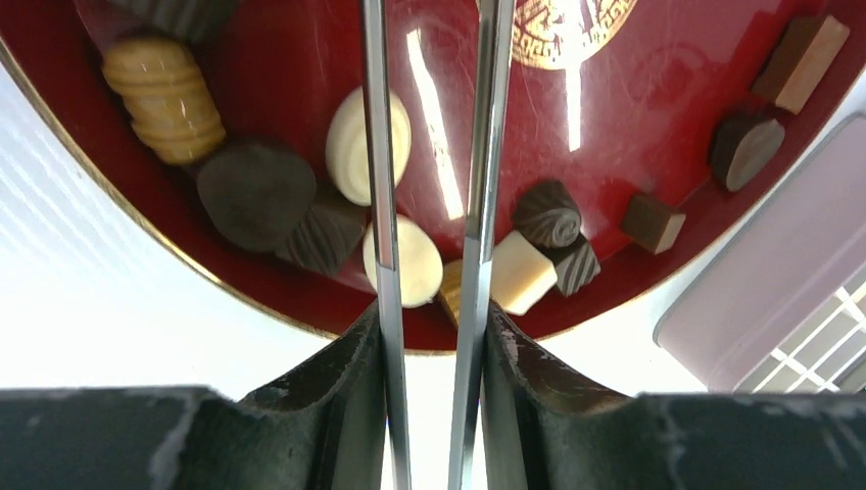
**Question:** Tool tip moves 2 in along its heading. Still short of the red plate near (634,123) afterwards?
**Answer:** yes

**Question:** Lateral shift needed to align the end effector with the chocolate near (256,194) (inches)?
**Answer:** 2.0 to the left

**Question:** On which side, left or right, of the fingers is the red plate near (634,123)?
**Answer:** right

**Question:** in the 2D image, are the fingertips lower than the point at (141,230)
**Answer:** yes

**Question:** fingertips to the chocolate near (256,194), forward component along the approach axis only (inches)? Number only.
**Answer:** 0.5

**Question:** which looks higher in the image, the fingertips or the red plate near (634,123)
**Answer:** the red plate near (634,123)

